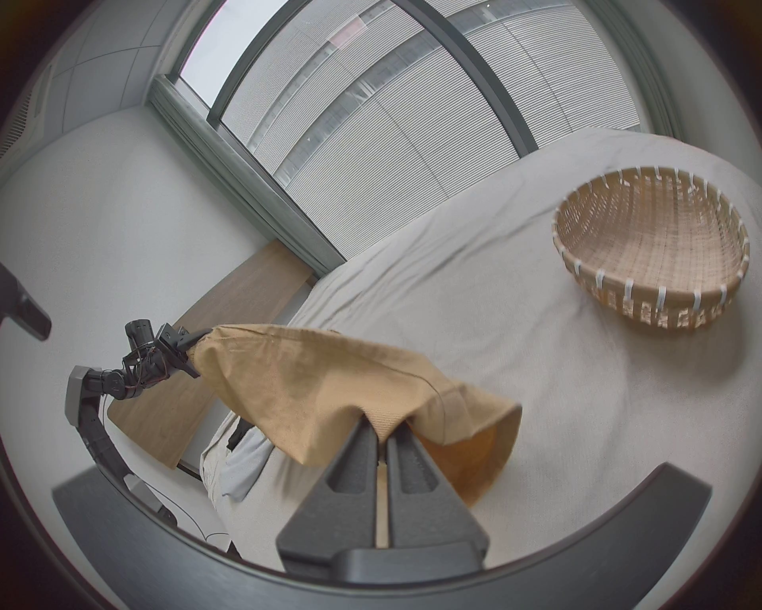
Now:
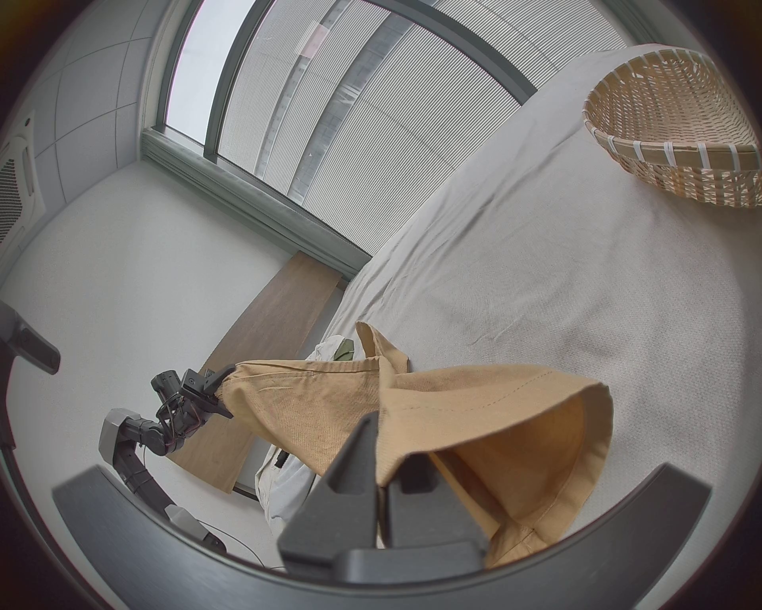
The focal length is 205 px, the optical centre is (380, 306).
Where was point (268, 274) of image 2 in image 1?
[241, 255]
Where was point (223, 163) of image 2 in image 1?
[222, 131]
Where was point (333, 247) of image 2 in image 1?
[311, 243]
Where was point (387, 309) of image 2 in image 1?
[353, 321]
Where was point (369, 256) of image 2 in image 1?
[343, 260]
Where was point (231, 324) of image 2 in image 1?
[196, 299]
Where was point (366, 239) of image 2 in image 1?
[343, 241]
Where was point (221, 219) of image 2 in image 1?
[206, 188]
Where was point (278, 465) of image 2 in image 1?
[229, 446]
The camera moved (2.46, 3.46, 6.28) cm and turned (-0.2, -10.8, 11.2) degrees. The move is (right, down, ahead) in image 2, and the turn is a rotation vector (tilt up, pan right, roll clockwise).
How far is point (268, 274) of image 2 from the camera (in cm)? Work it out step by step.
Same point in image 1: (241, 255)
Lens distortion: too large to triangulate
Estimated depth ≈ 131.0 cm
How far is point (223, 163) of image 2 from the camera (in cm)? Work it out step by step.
Same point in image 1: (222, 131)
Lens distortion: too large to triangulate
Estimated depth ≈ 117.2 cm
